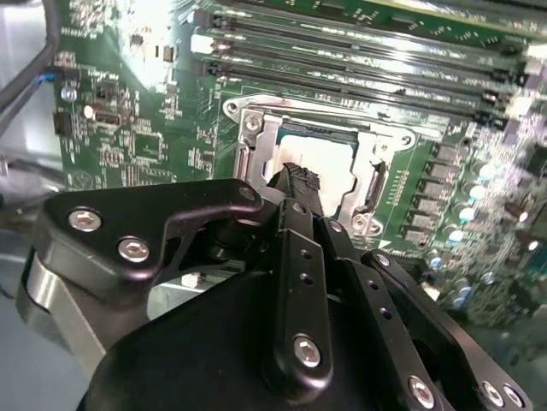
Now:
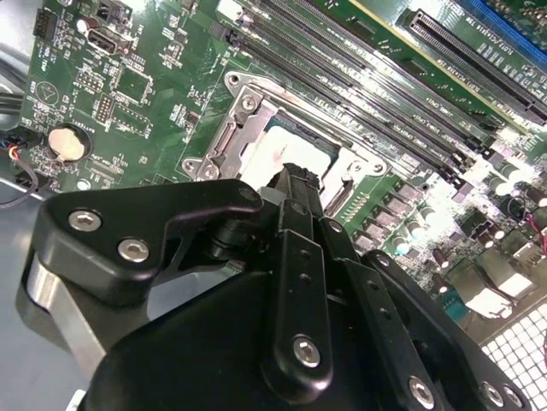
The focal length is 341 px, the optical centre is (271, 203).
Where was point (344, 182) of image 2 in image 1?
[376, 166]
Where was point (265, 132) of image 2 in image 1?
[278, 145]
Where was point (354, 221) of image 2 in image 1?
[402, 202]
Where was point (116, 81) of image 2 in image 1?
[133, 149]
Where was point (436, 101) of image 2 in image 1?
[441, 49]
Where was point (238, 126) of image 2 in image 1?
[250, 149]
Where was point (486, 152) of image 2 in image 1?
[521, 80]
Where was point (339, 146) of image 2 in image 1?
[356, 132]
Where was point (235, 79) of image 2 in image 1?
[233, 106]
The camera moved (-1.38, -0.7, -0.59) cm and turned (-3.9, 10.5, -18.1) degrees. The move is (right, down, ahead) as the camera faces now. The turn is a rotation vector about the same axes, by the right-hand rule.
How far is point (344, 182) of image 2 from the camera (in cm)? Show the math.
Match in image 1: (376, 166)
Lens distortion: small
Corrected for the turn = (376, 166) rotated by (3.9, -10.5, 18.1) degrees = (321, 168)
Disparity in x = 321 − 344 = -23 px
Pixels from centre = 321 − 271 = 50 px
Depth = (focal length × move right − pixels from centre × move ahead) / disparity = (341 × (-1.38) − 50 × (-0.59)) / (-23) = (-470.58 − (-29.5)) / (-23) = -441.08 / (-23) = 19.2 cm
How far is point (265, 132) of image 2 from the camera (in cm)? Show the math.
Match in image 1: (278, 145)
Lens distortion: small
Corrected for the turn = (278, 145) rotated by (3.9, -10.5, 18.1) degrees = (238, 116)
Disparity in x = 238 − 265 = -27 px
Pixels from centre = 238 − 271 = -33 px
Depth = (focal length × move right − pixels from centre × move ahead) / disparity = (341 × (-1.38) − (-33) × (-0.59)) / (-27) = (-470.58 − 19.47) / (-27) = -490.05 / (-27) = 18.2 cm
